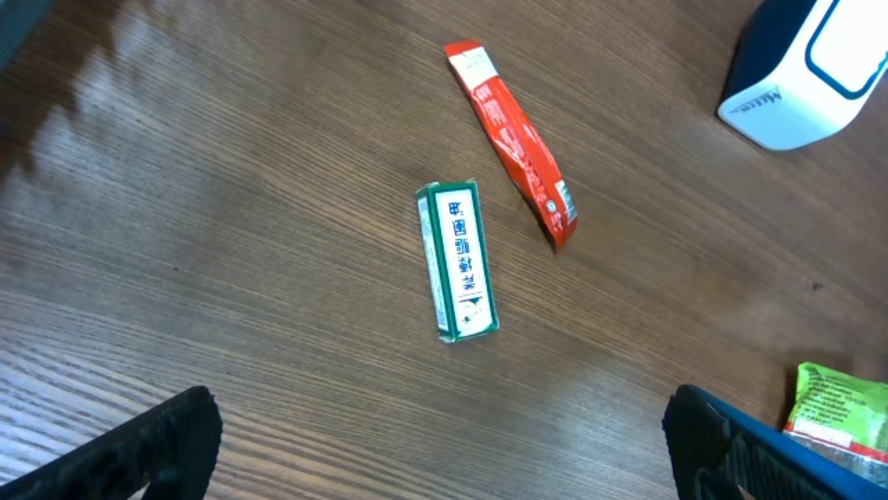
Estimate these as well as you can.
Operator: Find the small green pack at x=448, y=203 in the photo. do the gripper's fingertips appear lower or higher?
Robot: The gripper's fingertips are lower in the photo.
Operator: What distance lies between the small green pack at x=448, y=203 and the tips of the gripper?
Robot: Estimated at 19 centimeters.
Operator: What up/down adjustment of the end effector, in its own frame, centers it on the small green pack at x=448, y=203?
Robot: You'd move 2 centimeters down.
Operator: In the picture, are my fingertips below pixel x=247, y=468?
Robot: No.
